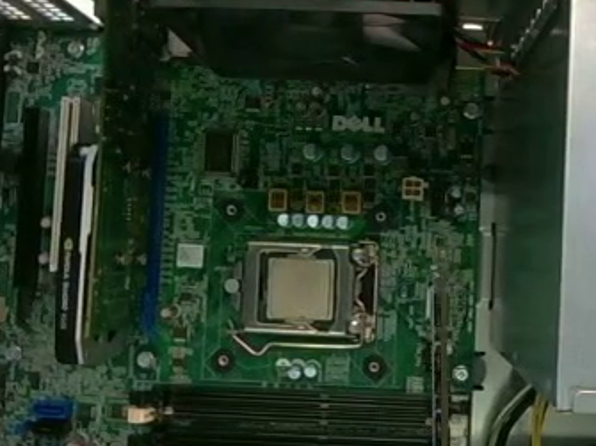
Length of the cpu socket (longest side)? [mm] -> 66
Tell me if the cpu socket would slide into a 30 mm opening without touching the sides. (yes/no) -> No.
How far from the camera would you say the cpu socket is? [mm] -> 347
